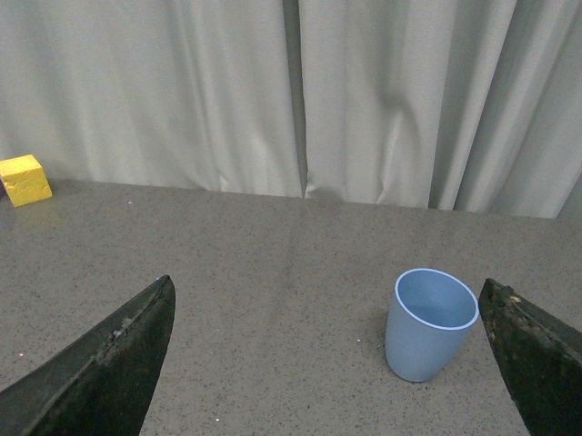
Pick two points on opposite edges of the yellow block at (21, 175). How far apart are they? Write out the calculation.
True span ≈ 8.3 cm
Endpoints: (15, 157), (32, 202)
Span in the image = sqrt((32 - 15)^2 + (202 - 157)^2) = 48 px
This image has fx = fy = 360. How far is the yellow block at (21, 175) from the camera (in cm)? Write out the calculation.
Distance = focal length * true span / span in the image = 360 * 8.3 / 48 = 62.3 cm
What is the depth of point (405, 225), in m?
0.646
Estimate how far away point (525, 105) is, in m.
0.581
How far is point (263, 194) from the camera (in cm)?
69.5
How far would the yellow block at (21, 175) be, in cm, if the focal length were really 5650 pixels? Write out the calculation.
Distance = focal length * true span / span in the image = 5650 * 8.3 / 48 = 977.0 cm
